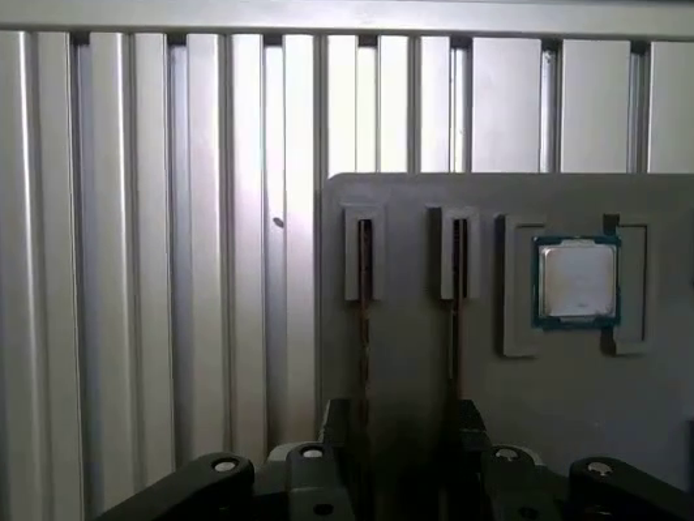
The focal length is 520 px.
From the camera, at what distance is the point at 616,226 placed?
208 millimetres

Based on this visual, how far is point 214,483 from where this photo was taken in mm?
98

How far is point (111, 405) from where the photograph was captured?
0.22 meters

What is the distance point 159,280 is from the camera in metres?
0.22

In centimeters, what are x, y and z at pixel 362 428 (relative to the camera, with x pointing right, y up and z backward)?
(0.6, -7.1, -21.7)

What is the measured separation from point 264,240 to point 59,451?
126 mm

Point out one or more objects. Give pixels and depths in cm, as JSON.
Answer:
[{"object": "flat gray tray", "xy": [408, 220], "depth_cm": 21.1}, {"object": "thin dark ram", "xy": [364, 320], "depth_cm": 21.1}]

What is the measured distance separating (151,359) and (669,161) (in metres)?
0.24

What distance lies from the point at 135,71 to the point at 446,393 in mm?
188

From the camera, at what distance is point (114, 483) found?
0.22 meters

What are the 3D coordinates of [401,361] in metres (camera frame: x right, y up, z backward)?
(0.023, -0.042, -0.216)

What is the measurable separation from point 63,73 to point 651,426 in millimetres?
292

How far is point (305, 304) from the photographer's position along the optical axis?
0.22 meters

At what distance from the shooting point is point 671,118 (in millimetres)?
220

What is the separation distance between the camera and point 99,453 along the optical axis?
22.2cm
